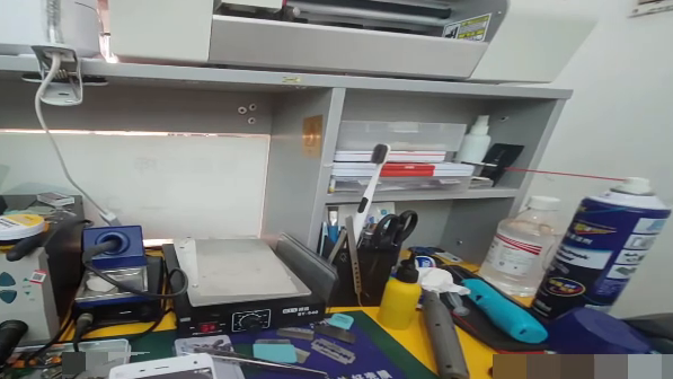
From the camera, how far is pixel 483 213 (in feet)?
2.18

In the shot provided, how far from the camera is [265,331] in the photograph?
1.182 ft

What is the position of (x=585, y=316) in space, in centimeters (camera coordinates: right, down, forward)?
(23.3, 16.8, 43.2)

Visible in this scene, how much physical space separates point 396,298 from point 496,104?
1.326 feet

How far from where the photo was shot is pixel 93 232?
0.36 m

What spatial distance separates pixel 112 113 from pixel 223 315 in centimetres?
39.7

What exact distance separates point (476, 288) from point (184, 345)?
0.36 meters

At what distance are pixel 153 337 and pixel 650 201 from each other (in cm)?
53.0

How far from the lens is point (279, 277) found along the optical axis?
404 millimetres

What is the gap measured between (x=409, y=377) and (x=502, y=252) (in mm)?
285

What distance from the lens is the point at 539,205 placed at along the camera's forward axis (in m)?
0.55

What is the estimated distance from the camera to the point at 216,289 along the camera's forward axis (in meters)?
0.35

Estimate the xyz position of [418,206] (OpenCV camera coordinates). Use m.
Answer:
(0.129, 0.041, 0.682)

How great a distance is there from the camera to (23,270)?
0.24m

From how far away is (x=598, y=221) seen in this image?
463 millimetres

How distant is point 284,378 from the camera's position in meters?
0.30

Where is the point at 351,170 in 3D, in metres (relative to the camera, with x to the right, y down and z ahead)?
(0.013, -0.029, 0.452)
